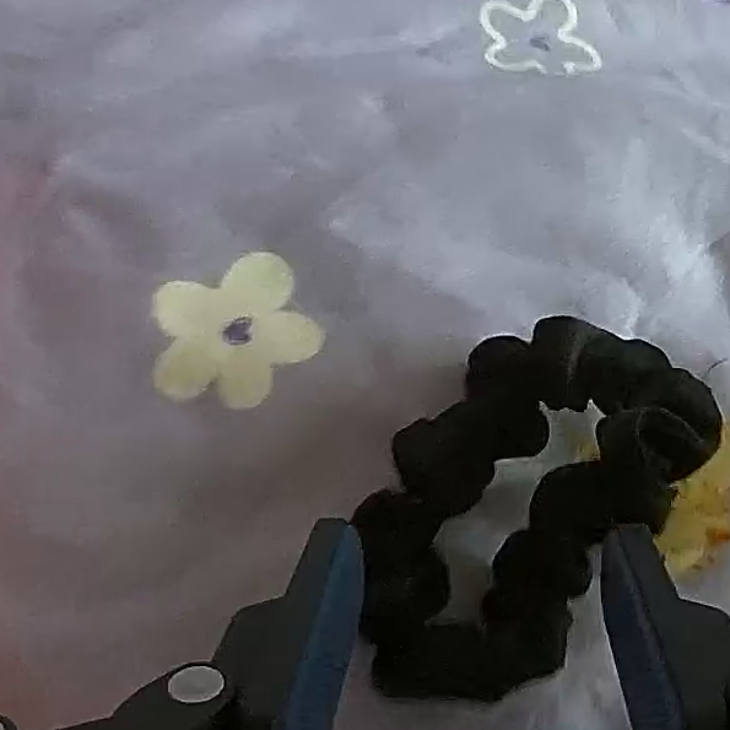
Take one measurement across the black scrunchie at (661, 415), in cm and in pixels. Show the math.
Actual span ≈ 8.6 cm
Edge pixels: (380, 688), (628, 340)
Apparent span = sqrt((628 - 380)^2 + (688 - 340)^2) = 427 px
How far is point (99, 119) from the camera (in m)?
0.197
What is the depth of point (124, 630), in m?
0.137
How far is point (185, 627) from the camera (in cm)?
14.0
